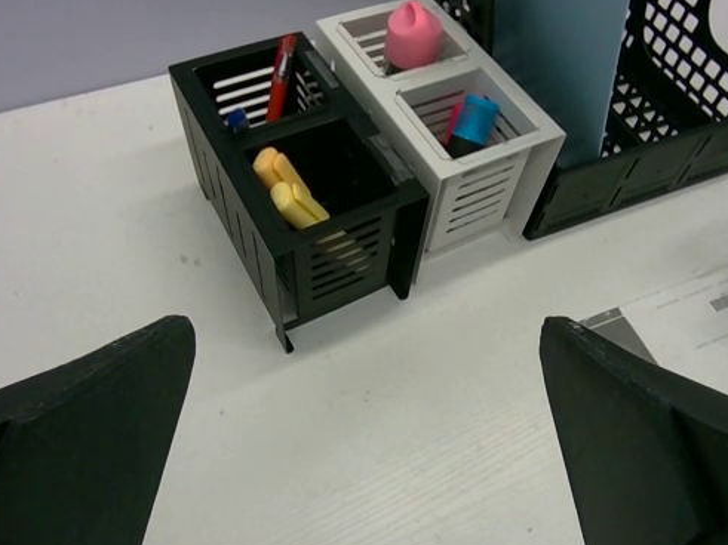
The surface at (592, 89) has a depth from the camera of 16 in.
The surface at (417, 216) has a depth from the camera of 15 in.
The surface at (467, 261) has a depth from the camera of 19 in.
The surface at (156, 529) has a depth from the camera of 14 in.
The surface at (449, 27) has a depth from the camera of 18 in.
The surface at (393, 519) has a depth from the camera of 15 in.
